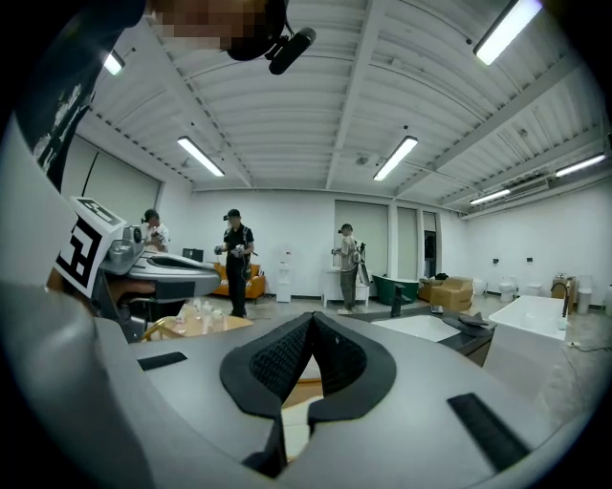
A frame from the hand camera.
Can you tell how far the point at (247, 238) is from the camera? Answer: 1.81 metres.
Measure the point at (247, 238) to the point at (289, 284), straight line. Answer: 1.51 metres.
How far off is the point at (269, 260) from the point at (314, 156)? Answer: 2.38 metres.
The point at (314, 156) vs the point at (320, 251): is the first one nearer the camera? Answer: Yep.
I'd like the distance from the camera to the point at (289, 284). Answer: 2.95 metres.
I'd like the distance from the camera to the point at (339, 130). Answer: 1.53 metres.
